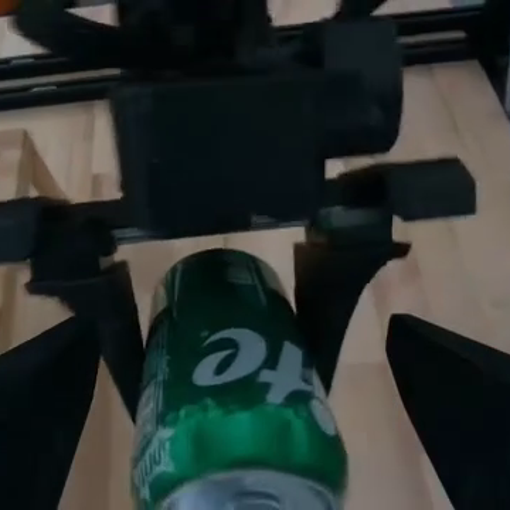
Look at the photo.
**Question:** how much sideways and how much vertical for the gripper to target the green aluminium can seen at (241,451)
**Answer:** Move 3 millimetres to the left and 27 millimetres down.

**Question:** Could you estimate how far the green aluminium can is from the camera?
**Answer:** 112 millimetres.

